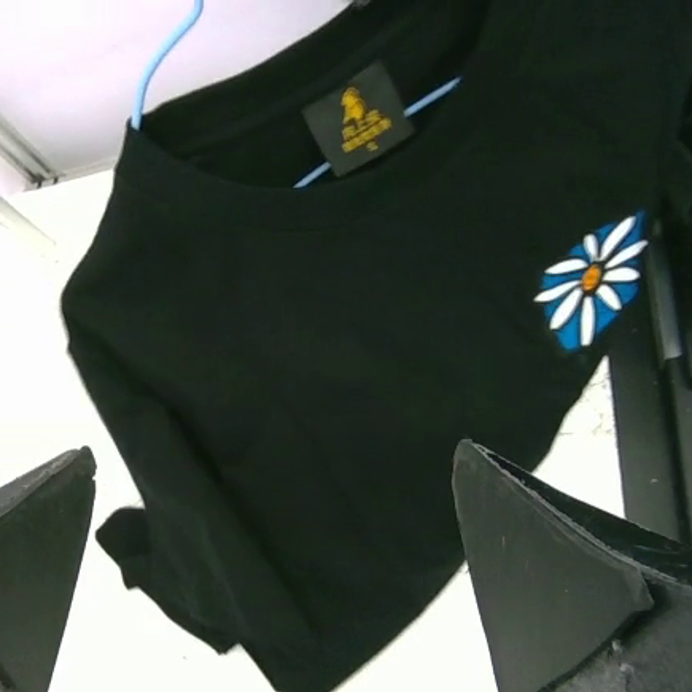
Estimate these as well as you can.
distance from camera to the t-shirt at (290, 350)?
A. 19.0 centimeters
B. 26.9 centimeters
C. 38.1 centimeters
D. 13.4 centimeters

C

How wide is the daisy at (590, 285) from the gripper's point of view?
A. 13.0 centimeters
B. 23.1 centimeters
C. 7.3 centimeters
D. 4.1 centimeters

C

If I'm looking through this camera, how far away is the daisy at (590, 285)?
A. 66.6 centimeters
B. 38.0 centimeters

B

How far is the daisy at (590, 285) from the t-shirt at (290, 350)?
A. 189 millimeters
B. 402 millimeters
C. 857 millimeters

A

